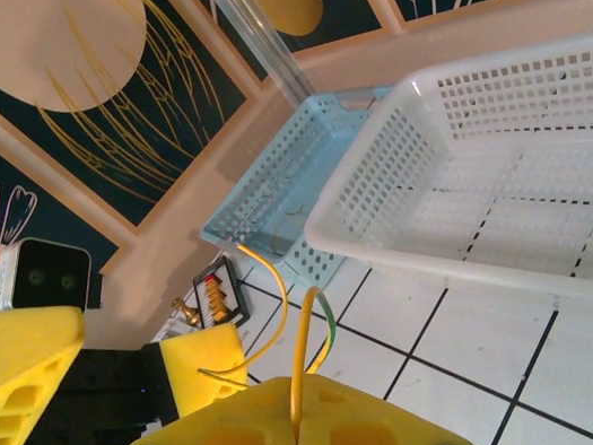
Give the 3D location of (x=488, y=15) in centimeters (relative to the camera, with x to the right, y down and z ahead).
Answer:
(23.1, -24.9, 54.6)

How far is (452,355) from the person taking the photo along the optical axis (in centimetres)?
39.6

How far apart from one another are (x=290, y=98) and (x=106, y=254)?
44.8 centimetres

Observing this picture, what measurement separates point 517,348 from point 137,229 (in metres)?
0.584

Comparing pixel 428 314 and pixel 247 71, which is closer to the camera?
pixel 428 314

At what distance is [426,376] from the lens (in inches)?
15.60

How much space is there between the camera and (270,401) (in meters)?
0.078

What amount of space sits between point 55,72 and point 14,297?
0.526m

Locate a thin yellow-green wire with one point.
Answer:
[303,333]

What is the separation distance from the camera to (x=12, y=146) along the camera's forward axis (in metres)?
0.610

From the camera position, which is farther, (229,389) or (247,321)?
(247,321)

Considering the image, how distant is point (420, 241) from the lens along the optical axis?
49.9 cm

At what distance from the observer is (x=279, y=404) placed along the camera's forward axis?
76mm

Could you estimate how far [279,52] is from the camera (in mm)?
821

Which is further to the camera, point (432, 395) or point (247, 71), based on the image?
point (247, 71)

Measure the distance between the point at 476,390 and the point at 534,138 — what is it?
28.6 centimetres

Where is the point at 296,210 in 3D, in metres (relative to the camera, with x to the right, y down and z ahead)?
(0.000, -0.018, 0.680)

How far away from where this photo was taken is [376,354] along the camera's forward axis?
0.441 m
